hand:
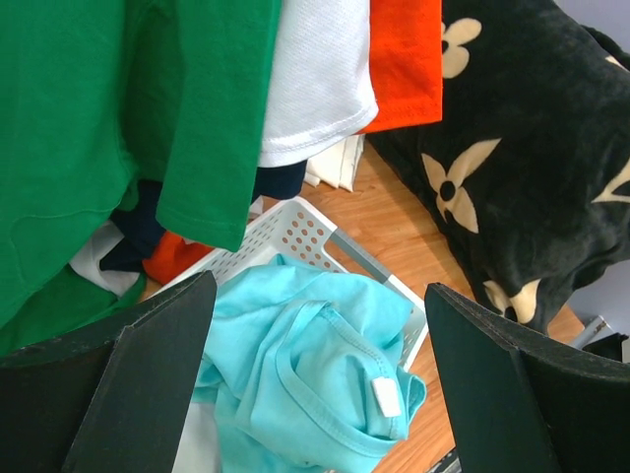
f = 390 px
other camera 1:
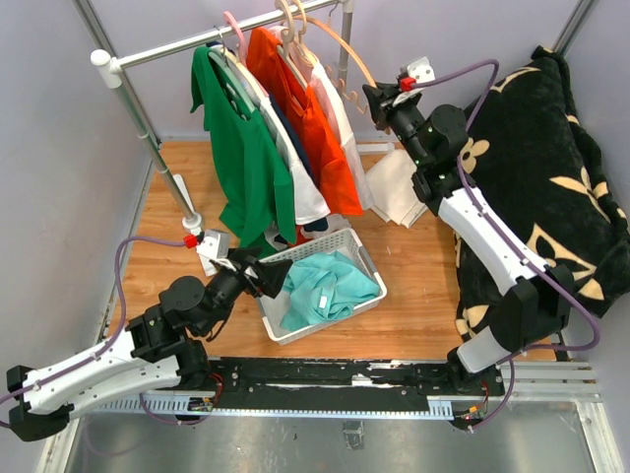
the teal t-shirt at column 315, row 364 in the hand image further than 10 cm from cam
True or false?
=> true
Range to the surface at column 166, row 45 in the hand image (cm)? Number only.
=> 20.1
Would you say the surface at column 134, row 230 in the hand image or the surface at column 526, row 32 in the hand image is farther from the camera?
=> surface at column 526, row 32 in the hand image
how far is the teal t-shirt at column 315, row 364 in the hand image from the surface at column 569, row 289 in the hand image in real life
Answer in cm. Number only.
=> 46.0
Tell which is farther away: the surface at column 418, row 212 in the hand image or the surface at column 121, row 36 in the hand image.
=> surface at column 418, row 212 in the hand image
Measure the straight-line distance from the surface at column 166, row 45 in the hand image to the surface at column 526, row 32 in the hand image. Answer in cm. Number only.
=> 52.9
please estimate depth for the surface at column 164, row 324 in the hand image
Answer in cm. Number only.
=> 10.2
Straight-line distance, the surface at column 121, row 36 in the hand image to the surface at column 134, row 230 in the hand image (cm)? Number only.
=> 16.5
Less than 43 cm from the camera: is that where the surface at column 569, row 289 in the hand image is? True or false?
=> false
